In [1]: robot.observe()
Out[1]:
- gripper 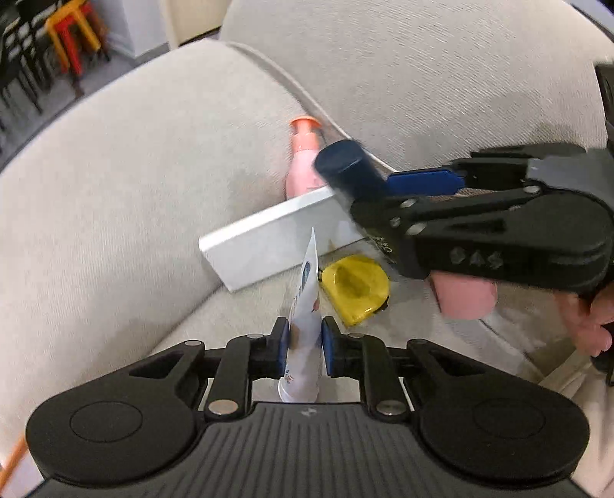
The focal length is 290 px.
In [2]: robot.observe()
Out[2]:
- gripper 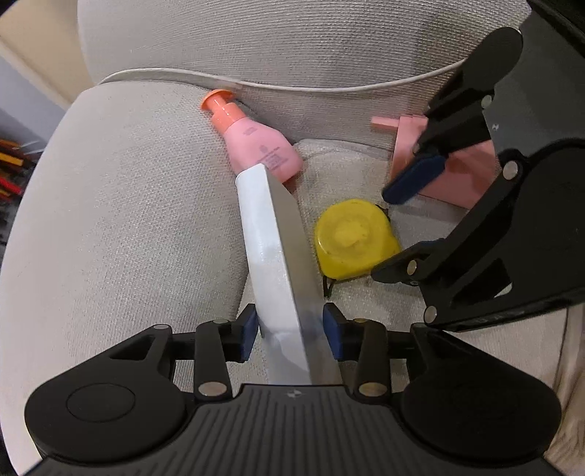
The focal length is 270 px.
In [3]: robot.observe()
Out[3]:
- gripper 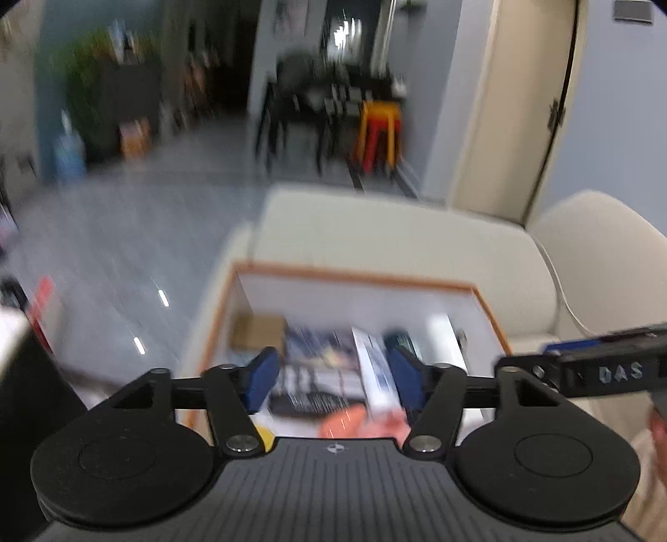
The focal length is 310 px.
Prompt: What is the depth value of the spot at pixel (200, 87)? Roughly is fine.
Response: Approximately 4078 mm.

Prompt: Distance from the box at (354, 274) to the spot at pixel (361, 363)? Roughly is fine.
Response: Approximately 101 mm.

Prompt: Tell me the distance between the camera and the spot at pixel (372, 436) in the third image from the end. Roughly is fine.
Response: Somewhere near 54 mm.

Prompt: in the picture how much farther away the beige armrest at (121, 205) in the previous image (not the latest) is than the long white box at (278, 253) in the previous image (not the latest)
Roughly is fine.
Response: The beige armrest at (121, 205) in the previous image (not the latest) is farther by 34 mm.

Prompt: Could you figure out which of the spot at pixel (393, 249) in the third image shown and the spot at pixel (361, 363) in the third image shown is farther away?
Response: The spot at pixel (393, 249) in the third image shown, by depth.

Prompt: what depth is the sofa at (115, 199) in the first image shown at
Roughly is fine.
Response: Looks like 180 mm.

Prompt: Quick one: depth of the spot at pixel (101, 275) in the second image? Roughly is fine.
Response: Roughly 159 mm.

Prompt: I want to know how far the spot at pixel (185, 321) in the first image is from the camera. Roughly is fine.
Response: Estimated at 202 mm.

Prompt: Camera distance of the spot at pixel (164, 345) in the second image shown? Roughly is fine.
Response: Around 78 mm.

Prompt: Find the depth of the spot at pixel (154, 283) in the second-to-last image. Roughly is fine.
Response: 170 mm or so.

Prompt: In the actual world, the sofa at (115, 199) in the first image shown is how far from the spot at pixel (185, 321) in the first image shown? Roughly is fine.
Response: About 108 mm apart.

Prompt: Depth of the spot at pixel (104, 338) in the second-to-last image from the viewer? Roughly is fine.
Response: Close to 154 mm.

